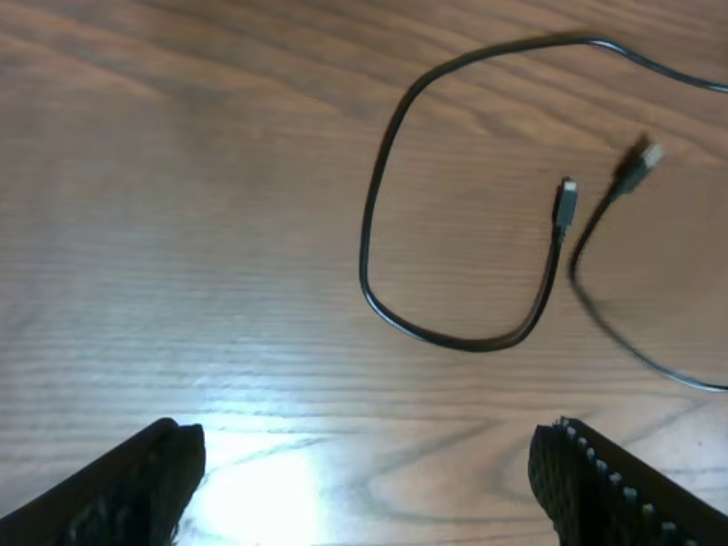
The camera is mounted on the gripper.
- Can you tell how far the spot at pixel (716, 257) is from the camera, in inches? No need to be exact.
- Close to 14 in.
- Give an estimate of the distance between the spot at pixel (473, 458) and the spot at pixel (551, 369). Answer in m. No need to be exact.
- I get 0.08 m.
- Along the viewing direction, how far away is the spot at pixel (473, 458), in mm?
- Somewhere near 326 mm.
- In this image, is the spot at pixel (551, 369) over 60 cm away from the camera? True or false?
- false
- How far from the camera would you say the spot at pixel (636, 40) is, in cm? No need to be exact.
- Close to 30 cm.
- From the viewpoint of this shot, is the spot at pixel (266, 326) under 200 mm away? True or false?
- false
